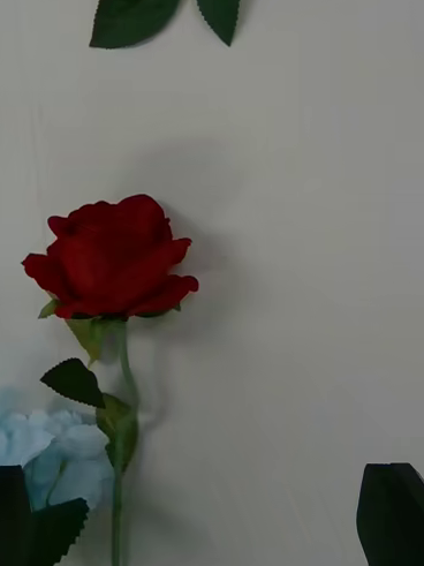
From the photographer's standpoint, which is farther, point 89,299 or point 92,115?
point 92,115

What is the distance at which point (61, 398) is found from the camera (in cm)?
33.4

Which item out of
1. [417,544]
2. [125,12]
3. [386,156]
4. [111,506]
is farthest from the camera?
[111,506]

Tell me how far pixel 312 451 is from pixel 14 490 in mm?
203

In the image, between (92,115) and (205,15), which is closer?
(205,15)

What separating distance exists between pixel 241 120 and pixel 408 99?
8.8cm

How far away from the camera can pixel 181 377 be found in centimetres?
29.4

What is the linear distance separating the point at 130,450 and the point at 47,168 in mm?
205

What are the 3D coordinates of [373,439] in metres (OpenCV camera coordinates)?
(0.087, 0.084, 0.254)

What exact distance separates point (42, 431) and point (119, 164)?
0.18 meters

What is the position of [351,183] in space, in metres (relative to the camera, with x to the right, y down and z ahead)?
(0.074, -0.053, 0.242)

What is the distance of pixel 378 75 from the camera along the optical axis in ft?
0.76

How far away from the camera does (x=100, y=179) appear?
0.986 ft

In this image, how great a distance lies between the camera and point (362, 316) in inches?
9.77

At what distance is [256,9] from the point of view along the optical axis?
24.9cm

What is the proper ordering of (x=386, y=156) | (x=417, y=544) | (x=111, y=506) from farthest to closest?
(x=111, y=506) > (x=386, y=156) > (x=417, y=544)

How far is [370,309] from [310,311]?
3.1 cm

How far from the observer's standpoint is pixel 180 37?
268 mm

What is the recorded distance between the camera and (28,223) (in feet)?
1.08

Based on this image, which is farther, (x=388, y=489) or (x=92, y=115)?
(x=92, y=115)

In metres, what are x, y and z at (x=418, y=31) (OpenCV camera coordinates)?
(0.103, -0.125, 0.222)

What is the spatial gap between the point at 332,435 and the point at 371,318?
0.07 metres

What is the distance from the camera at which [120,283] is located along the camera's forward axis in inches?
9.05
